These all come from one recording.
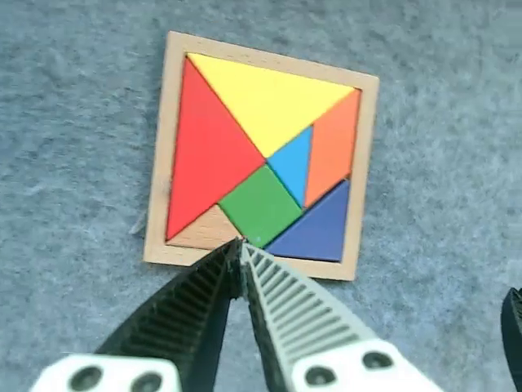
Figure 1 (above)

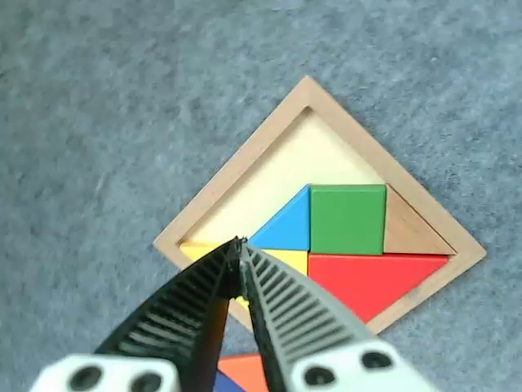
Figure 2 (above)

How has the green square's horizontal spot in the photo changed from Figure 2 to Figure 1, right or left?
left
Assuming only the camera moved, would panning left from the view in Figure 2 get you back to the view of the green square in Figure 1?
no
